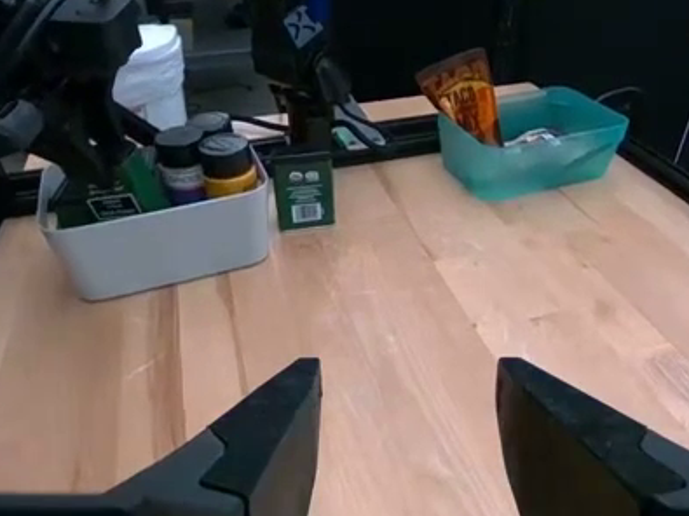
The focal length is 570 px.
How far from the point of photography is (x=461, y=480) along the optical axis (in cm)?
34.8

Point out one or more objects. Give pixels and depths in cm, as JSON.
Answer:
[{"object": "white bin", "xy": [170, 241], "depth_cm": 49.9}]

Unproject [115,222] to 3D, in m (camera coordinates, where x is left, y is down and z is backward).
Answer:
(0.191, -0.030, -0.473)

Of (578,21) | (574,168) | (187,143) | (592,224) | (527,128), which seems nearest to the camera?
(187,143)

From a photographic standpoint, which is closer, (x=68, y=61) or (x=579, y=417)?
(x=579, y=417)

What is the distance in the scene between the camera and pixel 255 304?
19.37 inches

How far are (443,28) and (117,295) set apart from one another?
3.746ft

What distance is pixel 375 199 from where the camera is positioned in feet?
2.07

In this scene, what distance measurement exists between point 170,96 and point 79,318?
5.589 ft

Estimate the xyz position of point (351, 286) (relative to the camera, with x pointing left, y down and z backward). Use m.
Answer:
(-0.006, 0.026, -0.507)

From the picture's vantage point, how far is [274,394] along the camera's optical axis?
85 millimetres

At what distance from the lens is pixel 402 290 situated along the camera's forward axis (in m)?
0.50

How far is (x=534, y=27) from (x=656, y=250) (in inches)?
37.81

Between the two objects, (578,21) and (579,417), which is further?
(578,21)

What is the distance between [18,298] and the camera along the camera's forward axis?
50.9cm

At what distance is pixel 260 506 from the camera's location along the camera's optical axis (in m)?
0.06

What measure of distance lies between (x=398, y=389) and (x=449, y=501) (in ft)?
0.30

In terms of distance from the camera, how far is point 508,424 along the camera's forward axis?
0.310 feet
